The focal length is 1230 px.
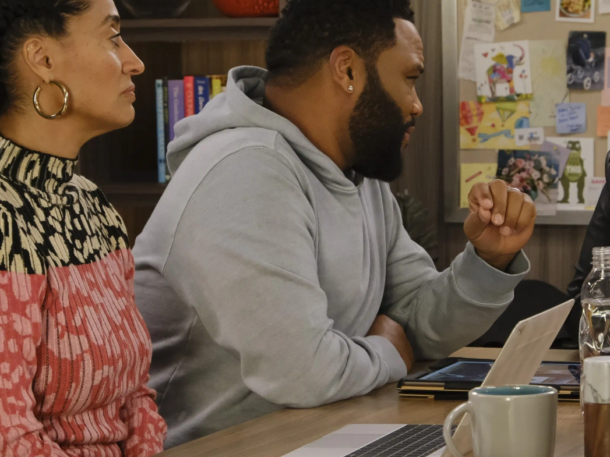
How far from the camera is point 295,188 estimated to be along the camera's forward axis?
2.03m

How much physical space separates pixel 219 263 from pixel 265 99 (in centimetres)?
53

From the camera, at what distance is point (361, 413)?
72.0 inches

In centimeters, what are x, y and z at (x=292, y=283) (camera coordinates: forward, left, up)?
(189, 2, -8)

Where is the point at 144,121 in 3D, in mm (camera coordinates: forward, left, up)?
(4232, 540, 362)

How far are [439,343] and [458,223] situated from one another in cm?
174

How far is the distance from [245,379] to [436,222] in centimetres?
225

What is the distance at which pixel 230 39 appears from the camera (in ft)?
13.1

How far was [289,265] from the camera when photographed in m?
1.91

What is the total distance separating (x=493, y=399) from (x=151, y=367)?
1012mm

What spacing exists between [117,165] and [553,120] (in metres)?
1.47

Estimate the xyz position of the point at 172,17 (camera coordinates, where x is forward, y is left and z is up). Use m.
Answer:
(4.09, 0.43, 0.69)

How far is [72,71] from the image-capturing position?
1.86 metres

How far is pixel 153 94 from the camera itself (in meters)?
4.21

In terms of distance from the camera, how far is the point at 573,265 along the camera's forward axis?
393 cm

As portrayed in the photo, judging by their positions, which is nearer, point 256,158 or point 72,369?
point 72,369

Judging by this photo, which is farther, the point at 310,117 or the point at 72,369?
the point at 310,117

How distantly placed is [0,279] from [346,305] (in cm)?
74

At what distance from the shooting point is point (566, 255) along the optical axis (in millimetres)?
3958

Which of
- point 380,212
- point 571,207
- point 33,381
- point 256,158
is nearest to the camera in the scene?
point 33,381

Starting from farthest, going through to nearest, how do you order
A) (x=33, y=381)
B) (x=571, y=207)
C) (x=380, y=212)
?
(x=571, y=207)
(x=380, y=212)
(x=33, y=381)

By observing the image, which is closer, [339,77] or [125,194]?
[339,77]

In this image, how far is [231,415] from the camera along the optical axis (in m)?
1.99
